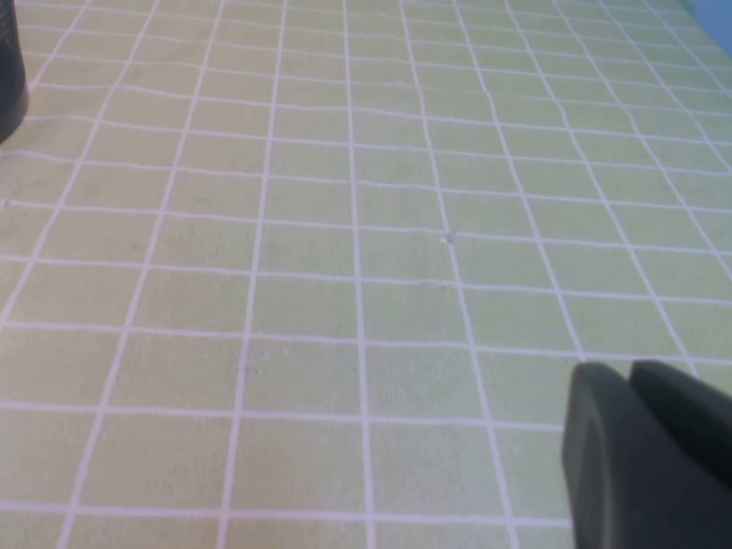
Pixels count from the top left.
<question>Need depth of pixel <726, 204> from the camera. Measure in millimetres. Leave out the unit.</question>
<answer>423</answer>
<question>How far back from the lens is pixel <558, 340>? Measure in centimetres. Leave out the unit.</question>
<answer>32.6</answer>
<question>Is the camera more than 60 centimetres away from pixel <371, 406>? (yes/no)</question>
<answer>No.</answer>
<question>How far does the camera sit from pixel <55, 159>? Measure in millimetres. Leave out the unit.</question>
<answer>382</answer>
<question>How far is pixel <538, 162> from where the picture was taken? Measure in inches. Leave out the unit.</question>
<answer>17.0</answer>
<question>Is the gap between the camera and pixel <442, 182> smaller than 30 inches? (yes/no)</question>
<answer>Yes.</answer>
